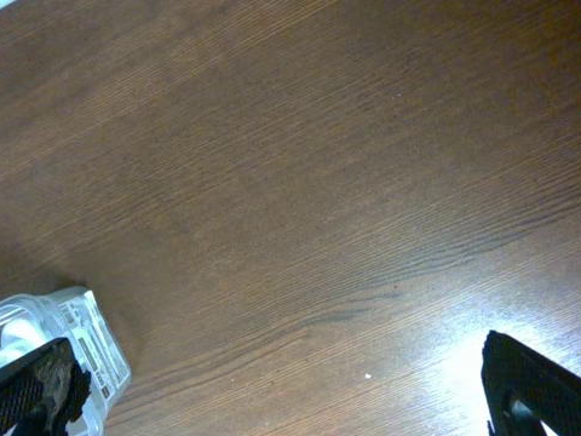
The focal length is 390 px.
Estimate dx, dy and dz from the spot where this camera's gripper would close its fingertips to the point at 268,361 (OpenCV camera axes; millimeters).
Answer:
(-16, 106, 288)

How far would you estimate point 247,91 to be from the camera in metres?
0.372

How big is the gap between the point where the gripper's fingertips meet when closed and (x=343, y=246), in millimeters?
290

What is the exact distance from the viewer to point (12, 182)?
373mm

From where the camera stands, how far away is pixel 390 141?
0.375 metres

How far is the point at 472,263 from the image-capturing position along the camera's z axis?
381mm

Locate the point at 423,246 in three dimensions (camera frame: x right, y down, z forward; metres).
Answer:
(0.124, 0.027, 0.380)

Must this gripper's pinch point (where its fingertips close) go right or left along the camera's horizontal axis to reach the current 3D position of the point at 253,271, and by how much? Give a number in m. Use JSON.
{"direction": "left", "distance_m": 0.029}

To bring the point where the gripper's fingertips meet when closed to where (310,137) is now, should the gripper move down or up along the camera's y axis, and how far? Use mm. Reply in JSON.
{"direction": "up", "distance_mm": 111}

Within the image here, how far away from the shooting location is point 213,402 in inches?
15.13

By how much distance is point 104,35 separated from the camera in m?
0.369

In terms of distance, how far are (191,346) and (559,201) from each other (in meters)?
0.375

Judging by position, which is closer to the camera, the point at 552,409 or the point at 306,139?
the point at 552,409

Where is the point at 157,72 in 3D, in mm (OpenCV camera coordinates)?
(-128, -141, 370)

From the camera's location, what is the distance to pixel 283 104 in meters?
0.373

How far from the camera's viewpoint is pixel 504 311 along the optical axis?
384 mm

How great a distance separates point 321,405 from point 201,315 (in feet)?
0.480

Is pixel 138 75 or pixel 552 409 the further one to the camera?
pixel 138 75

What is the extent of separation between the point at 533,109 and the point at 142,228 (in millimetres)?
385

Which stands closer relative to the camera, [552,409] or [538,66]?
[552,409]

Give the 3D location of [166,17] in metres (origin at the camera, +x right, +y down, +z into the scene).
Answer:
(-0.120, -0.193, 0.369)

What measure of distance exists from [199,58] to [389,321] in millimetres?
311

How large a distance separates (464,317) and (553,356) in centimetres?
9.2

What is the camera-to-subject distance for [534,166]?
1.240 ft

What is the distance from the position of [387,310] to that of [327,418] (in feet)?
0.399
